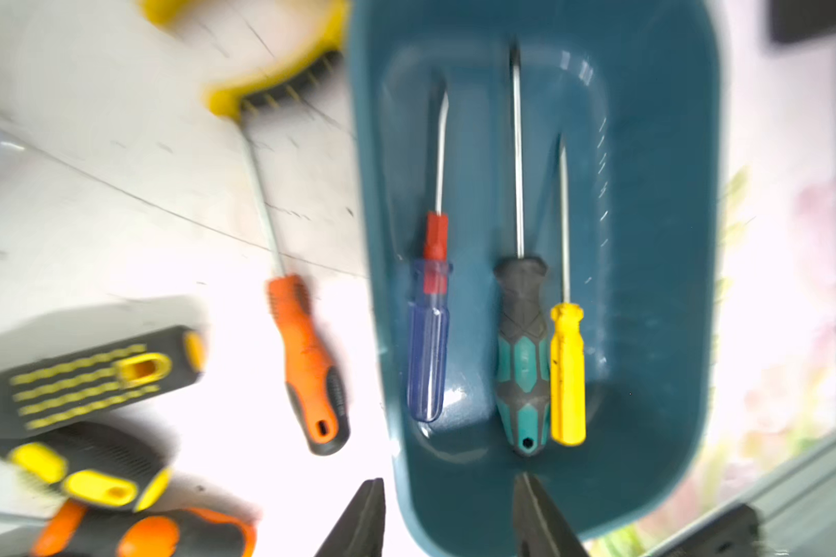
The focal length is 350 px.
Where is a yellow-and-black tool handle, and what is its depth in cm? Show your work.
Position in the image: (42, 395)
Edge pixels: (71, 353), (87, 414)
Span in pixels = sqrt((87 - 71)^2 + (414 - 353)^2) = 63 px
Real span ≈ 2.3 cm
Distance = focal length * real span / span in pixels = 350 * 2.3 / 63 = 12.8 cm
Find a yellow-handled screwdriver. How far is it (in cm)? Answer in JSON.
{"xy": [567, 387], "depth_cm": 19.2}
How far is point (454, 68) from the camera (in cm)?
16.9
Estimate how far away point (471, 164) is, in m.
0.18
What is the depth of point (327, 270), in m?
0.17
